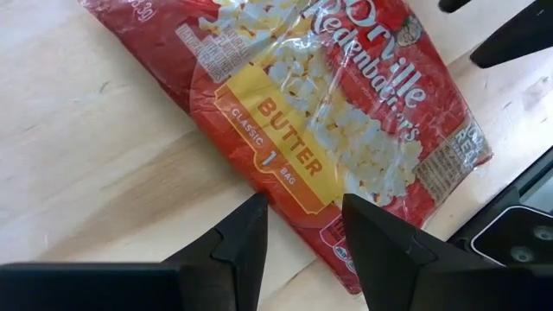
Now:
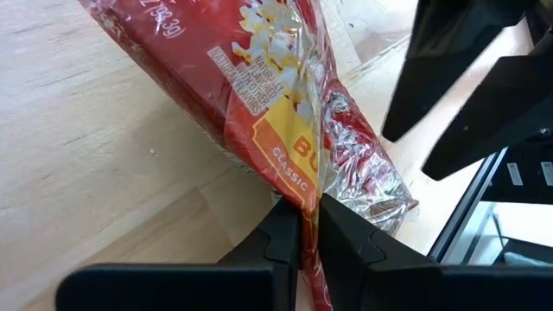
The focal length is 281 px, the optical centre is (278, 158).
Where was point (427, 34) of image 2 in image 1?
out of view
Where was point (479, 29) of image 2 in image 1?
out of view
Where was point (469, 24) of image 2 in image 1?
out of view
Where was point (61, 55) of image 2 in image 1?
out of view
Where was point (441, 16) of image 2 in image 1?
out of view
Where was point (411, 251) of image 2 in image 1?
on the gripper
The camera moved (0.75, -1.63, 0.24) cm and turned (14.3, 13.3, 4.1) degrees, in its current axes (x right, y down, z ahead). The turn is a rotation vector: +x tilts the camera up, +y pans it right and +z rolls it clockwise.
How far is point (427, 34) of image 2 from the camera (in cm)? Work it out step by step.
Match in image 1: out of view, so can't triangulate
Depth ≈ 12.1 cm
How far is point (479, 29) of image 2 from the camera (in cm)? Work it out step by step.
Match in image 1: out of view, so can't triangulate
Depth ≈ 11.1 cm
